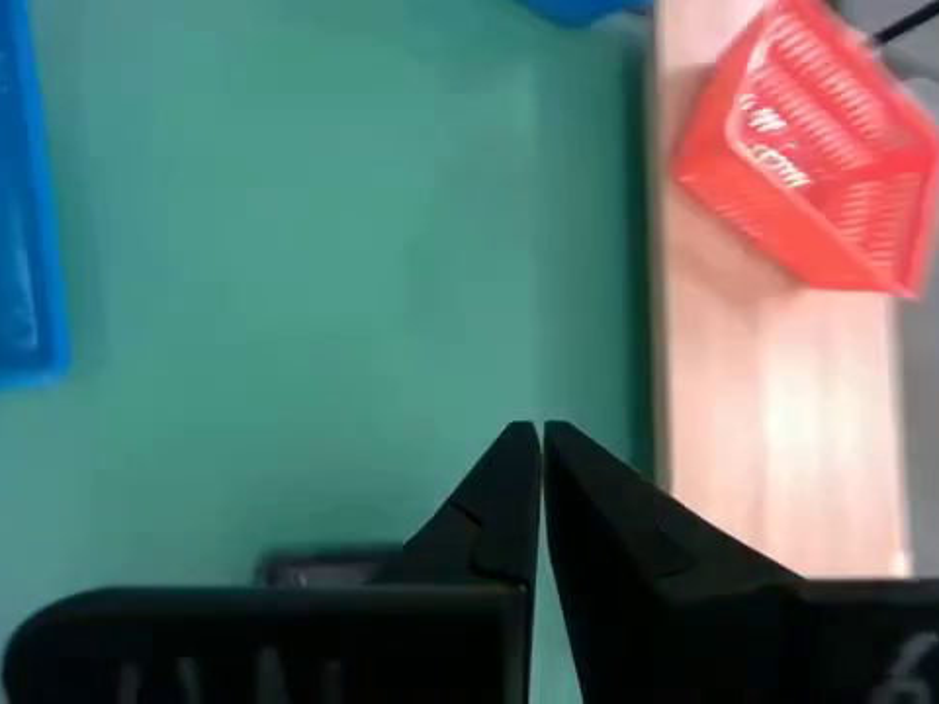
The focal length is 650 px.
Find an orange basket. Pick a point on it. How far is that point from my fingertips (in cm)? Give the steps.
Where the fingertips would meet: at (553, 460), depth ≈ 10.9 cm
Orange basket: at (812, 157), depth ≈ 41.4 cm
Forward = object depth − fingertip depth = 41.4 − 10.9 = 30.5 cm
Right of the fingertips ≈ 19.8 cm
Down from the fingertips ≈ -14.3 cm
Straight-line distance = √(forward² + right² + down²) = √(30.5² + 19.8² + (-14.3)²) = 39.1 cm
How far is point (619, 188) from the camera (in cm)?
38.5
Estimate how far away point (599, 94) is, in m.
0.385
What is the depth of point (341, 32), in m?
0.316
